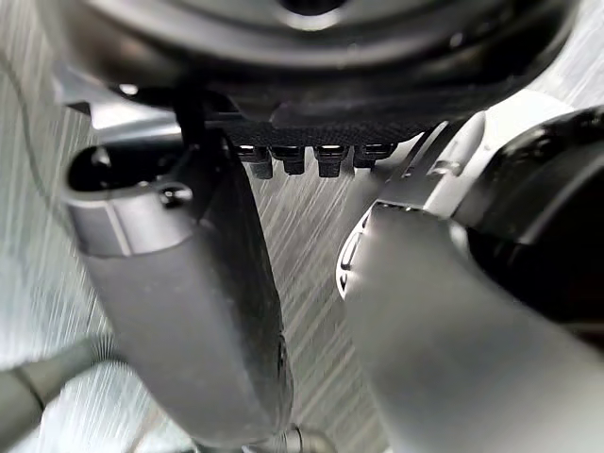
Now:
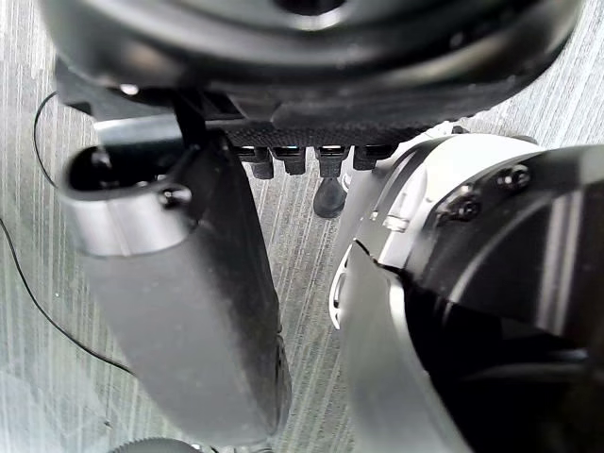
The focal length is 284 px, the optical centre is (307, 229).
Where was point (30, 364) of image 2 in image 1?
[25, 246]
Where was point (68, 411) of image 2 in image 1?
[53, 298]
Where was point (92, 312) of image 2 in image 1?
hidden
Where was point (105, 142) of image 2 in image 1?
on the gripper
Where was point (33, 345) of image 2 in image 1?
[31, 229]
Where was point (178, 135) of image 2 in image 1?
on the gripper
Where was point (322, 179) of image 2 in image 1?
hidden
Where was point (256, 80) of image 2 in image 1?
on the gripper
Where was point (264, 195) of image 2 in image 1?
hidden
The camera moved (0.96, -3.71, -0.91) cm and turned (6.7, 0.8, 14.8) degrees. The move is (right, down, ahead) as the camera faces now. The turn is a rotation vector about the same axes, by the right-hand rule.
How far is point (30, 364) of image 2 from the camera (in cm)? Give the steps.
Same point in image 1: (25, 246)
Lens distortion: small
Without the rotation = (25, 246) rotated by (-6.7, -0.8, -14.8) degrees = (27, 356)
Disparity in y = 356 - 364 = -8 px, too small to triangulate
Estimated depth: about 86.2 cm
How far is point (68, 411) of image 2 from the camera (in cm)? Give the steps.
Same point in image 1: (53, 298)
Lens distortion: small
Without the rotation = (53, 298) rotated by (-6.7, -0.8, -14.8) degrees = (65, 404)
Disparity in y = 404 - 411 = -7 px, too small to triangulate
Estimated depth: about 87.0 cm
